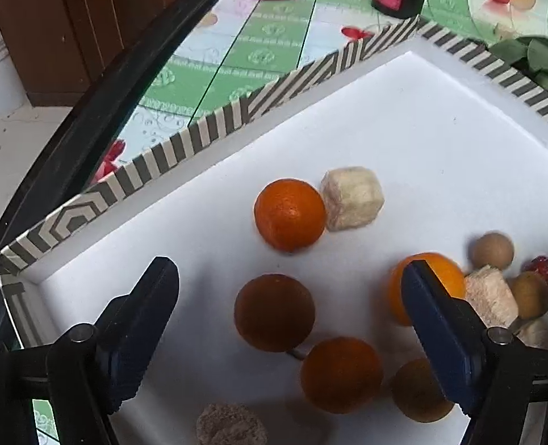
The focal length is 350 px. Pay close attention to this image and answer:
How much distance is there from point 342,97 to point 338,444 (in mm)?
202

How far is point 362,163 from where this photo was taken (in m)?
0.19

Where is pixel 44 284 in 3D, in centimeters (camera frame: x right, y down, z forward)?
(-11.5, 3.5, 14.7)

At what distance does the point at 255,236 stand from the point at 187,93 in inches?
4.75

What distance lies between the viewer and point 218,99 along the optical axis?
223 millimetres

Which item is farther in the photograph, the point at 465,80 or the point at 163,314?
the point at 465,80

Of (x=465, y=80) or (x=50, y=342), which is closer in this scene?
(x=50, y=342)

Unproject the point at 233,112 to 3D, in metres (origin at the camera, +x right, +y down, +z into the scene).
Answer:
(-0.020, -0.054, 0.166)

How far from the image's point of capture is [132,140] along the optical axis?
0.648 feet

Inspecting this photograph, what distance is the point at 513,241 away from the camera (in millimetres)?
168

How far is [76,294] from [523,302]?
21.2 cm

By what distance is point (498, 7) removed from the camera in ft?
1.07

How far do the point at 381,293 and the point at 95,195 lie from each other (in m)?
0.14

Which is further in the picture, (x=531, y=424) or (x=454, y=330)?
(x=531, y=424)

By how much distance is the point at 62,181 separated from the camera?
0.567 ft

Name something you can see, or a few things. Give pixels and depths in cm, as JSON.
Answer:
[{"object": "orange", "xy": [289, 213], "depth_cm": 14.4}, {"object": "round brown ball", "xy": [494, 251], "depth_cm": 15.0}, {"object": "dark round fruit", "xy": [274, 313], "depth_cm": 12.3}, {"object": "pale cube", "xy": [352, 199], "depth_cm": 14.9}]

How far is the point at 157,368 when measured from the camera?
0.440 feet

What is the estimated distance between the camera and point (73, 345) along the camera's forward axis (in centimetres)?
7.0
